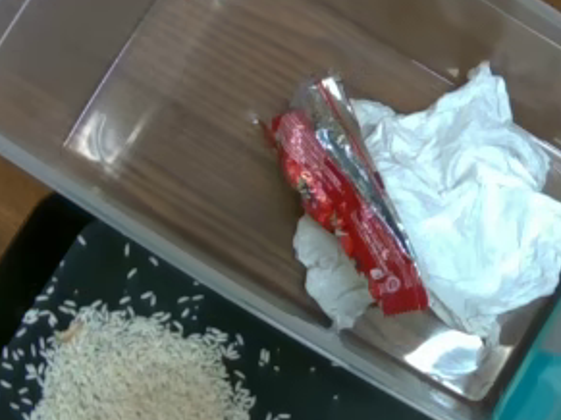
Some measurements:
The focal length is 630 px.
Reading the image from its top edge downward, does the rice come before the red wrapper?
no
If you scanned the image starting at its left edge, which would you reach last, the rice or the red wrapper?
the red wrapper
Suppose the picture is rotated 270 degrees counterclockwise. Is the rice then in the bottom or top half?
top
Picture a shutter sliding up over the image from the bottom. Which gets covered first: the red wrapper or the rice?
the rice
